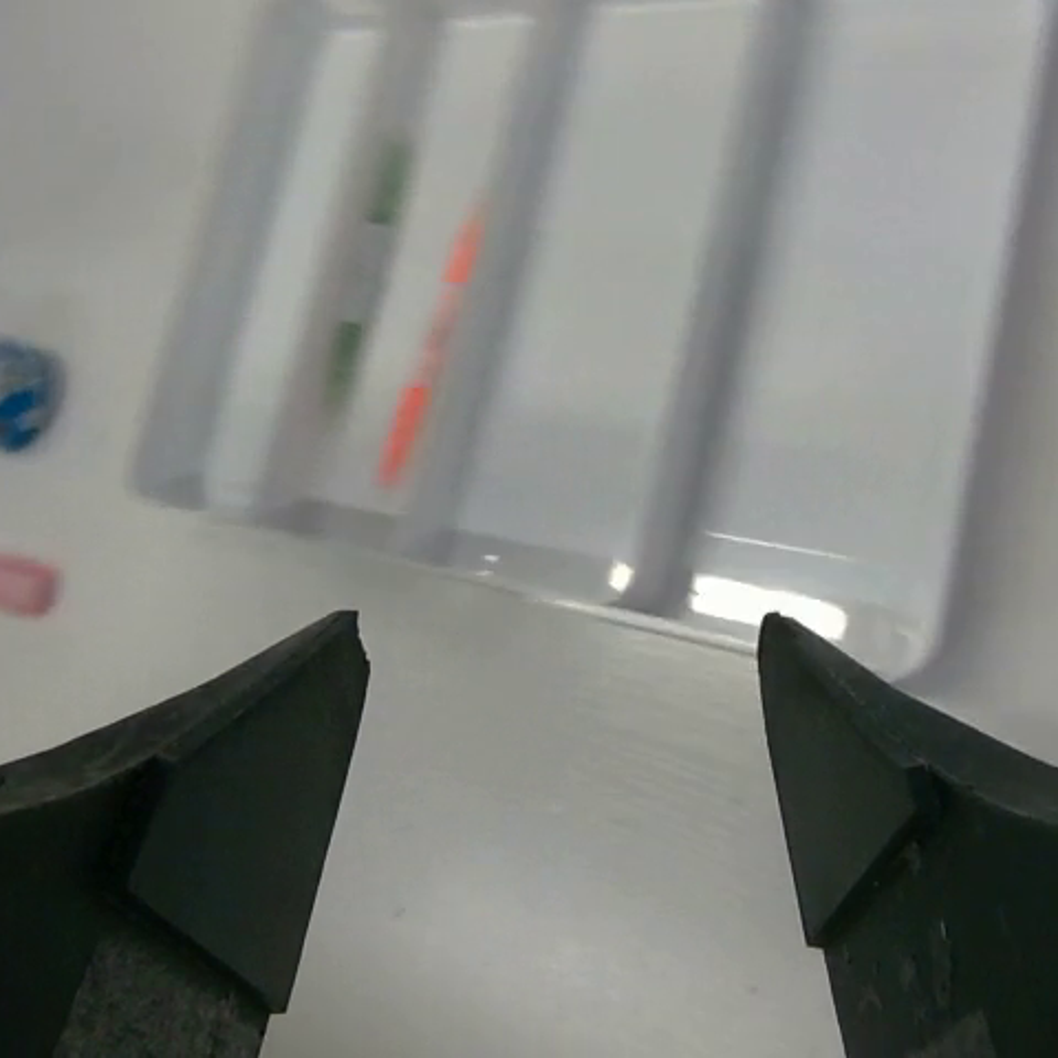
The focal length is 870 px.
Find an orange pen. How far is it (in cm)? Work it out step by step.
Position in the image: (408, 417)
Edges: (385, 486), (480, 211)
Apparent size = sqrt((480 - 385)^2 + (486 - 211)^2) = 291 px
Real size: about 13.1 cm
Distance = focal length * real size / apparent size = 870 * 13.1 / 291 = 39.2 cm
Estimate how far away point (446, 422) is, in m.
0.367
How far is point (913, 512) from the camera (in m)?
0.296
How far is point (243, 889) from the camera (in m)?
0.099
